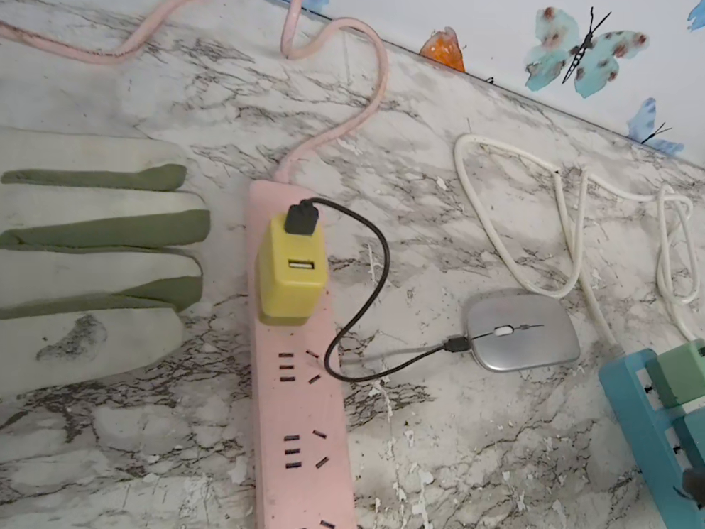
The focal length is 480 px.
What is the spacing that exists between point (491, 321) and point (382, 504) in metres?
0.147

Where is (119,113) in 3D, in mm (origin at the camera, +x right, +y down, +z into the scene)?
(-137, -84, 343)

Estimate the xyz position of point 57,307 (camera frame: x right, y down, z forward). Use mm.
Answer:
(-136, 21, 264)

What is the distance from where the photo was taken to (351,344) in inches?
12.38

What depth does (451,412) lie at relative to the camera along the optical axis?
312mm

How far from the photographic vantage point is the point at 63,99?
0.335 metres

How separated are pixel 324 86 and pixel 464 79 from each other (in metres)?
0.170

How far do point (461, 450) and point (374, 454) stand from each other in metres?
0.062

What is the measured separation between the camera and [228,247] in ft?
1.049

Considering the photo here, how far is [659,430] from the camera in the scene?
1.086 ft

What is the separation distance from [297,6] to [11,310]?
0.291 m

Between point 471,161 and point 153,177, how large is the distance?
266 millimetres

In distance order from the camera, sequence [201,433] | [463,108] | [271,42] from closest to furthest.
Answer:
[201,433] < [271,42] < [463,108]

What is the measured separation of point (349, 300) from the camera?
33.0cm

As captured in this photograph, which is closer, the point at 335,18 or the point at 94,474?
the point at 94,474

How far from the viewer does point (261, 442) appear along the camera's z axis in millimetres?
242

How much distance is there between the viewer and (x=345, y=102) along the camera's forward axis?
42.4cm

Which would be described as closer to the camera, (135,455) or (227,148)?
(135,455)

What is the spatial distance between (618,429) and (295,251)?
302 millimetres

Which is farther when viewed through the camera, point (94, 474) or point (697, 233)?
point (697, 233)

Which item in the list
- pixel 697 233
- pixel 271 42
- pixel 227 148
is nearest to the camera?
pixel 227 148

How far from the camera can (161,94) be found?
0.361 metres

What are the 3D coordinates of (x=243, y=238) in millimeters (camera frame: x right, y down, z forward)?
(-64, -14, 326)
